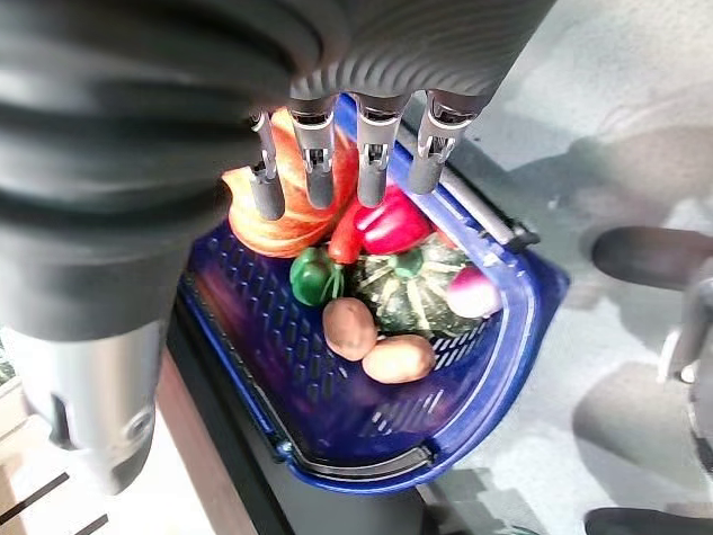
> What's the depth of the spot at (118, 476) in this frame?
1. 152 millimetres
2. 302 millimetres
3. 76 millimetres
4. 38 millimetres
3. 76 millimetres
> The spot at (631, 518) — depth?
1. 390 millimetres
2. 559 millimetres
2. 559 millimetres
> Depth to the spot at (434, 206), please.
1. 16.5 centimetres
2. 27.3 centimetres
2. 27.3 centimetres
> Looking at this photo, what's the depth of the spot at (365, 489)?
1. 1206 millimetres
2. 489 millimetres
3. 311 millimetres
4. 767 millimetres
3. 311 millimetres
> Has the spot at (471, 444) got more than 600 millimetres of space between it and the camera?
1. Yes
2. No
2. No
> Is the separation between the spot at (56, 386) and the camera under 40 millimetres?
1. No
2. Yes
1. No
